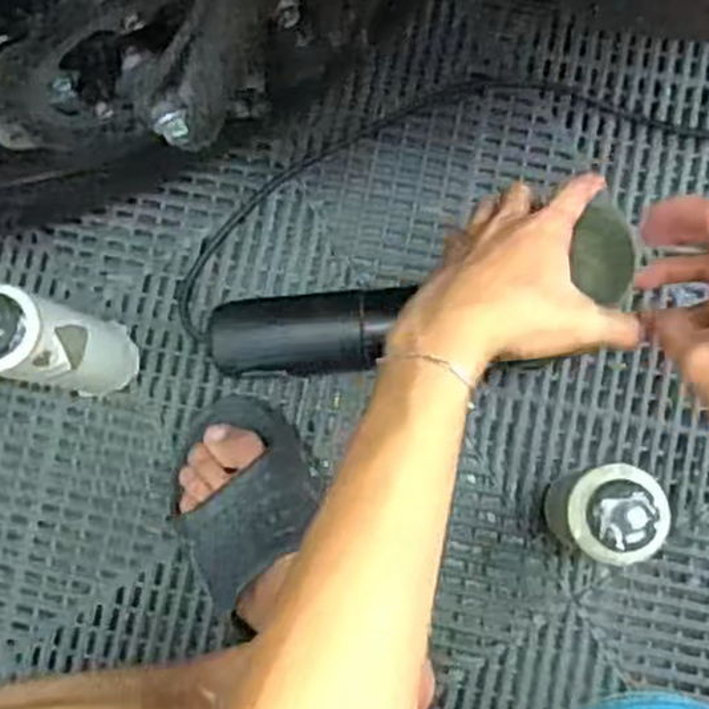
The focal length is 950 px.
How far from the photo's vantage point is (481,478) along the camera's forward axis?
741 mm

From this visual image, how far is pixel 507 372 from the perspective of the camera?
74.4 cm

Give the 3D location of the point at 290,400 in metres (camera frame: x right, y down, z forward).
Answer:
(-0.051, 0.036, 0.762)

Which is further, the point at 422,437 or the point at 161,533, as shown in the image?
the point at 161,533

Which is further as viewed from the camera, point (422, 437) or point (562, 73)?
point (562, 73)

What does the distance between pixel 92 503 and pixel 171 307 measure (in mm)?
167

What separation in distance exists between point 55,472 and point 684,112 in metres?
0.585

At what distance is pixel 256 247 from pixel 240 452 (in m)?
0.170

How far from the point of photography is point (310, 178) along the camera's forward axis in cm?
77.4

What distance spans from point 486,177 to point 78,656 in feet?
1.626

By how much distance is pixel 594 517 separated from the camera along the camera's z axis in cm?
56.6

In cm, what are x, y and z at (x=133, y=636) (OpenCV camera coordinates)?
(-17.0, 21.6, 74.7)

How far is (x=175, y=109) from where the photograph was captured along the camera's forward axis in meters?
0.526

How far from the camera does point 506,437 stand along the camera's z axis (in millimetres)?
743

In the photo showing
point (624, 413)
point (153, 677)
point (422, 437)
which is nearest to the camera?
point (422, 437)

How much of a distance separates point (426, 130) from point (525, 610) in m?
0.388

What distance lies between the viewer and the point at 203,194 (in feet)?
2.555

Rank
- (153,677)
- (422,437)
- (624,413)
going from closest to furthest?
(422,437)
(153,677)
(624,413)

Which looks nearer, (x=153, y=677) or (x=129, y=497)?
(x=153, y=677)

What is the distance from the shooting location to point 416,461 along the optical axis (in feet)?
1.401

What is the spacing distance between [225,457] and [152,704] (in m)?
0.255

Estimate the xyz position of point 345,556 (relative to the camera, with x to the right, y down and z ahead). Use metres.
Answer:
(-0.003, 0.085, 0.406)

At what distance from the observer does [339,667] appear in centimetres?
38.2
